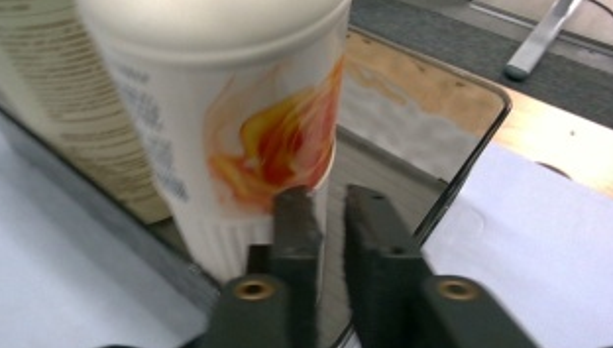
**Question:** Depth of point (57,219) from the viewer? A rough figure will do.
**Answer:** around 25 centimeters

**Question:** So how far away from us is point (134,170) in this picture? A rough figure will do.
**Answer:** around 20 centimeters

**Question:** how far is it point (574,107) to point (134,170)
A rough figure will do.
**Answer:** around 132 centimeters

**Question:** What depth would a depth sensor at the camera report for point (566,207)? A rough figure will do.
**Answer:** around 26 centimeters

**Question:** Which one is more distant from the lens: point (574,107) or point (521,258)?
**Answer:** point (574,107)

